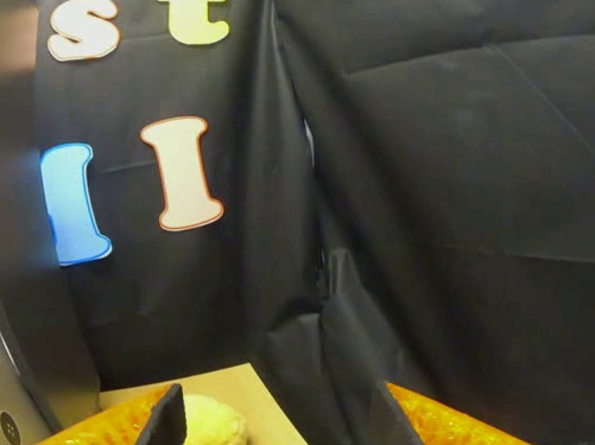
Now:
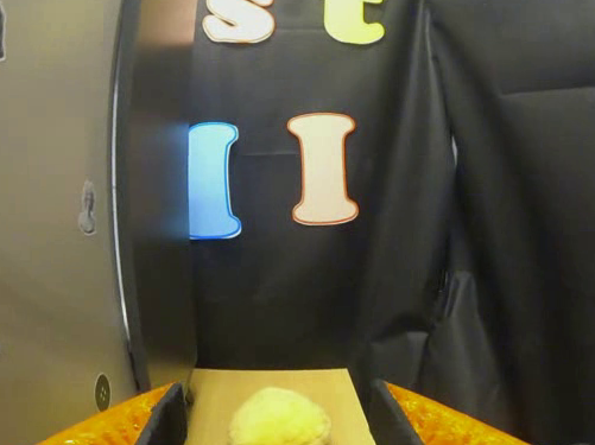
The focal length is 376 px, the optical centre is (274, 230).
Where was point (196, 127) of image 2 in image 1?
[48, 152]
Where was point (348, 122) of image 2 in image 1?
[200, 124]
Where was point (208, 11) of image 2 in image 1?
[52, 31]
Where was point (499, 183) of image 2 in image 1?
[355, 160]
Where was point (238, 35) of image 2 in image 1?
[83, 51]
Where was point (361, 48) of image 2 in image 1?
[207, 47]
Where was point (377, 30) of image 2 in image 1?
[222, 28]
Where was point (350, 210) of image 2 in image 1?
[215, 209]
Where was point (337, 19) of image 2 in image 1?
[182, 22]
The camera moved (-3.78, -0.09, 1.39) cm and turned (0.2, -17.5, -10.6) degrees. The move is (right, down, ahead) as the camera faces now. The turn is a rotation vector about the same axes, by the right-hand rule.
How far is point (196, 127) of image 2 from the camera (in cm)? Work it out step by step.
Match in image 1: (48, 152)
Lens distortion: too large to triangulate
Depth ≈ 81.8 cm
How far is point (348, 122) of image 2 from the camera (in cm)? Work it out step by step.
Match in image 1: (200, 124)
Lens distortion: too large to triangulate
Depth ≈ 90.5 cm
